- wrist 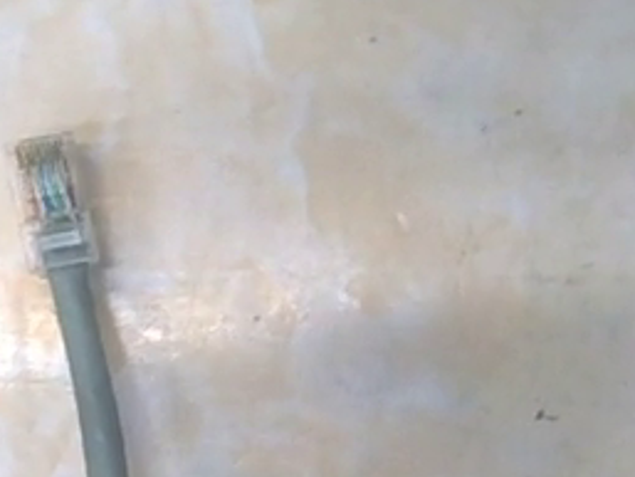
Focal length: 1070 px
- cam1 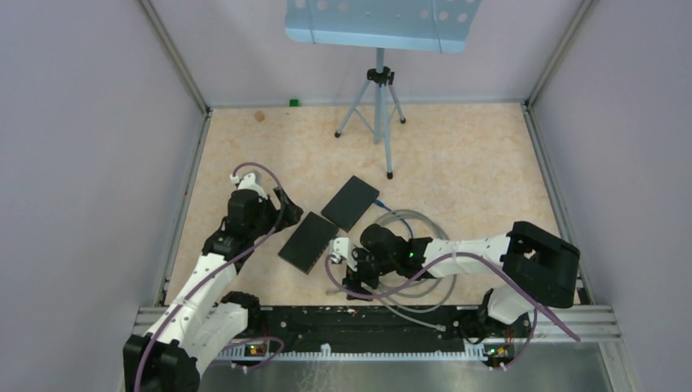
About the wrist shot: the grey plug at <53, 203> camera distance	17.7 cm.
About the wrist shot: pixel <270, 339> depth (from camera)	17.9 cm.
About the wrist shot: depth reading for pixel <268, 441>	17.6 cm.
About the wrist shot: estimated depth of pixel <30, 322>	17.9 cm.
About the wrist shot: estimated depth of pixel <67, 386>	17.7 cm.
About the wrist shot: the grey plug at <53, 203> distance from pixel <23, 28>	3.3 cm.
